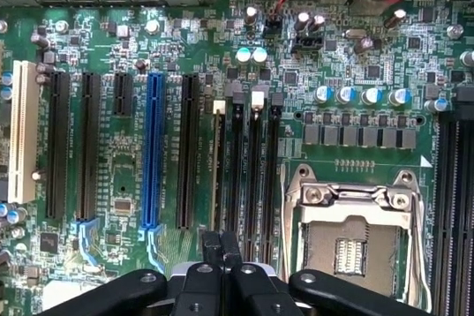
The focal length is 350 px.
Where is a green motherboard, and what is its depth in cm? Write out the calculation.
Position in the image: (351, 141)
Edges: (36, 149), (437, 135)
Size in the image = √((437 - 36)² + (149 - 135)²) = 401 px
True size ≈ 23.6 cm
Depth = focal length × true size / size in the image = 350 × 23.6 / 401 = 20.6 cm
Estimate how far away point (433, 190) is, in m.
0.19
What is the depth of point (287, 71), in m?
0.20
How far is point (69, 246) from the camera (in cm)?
21.7
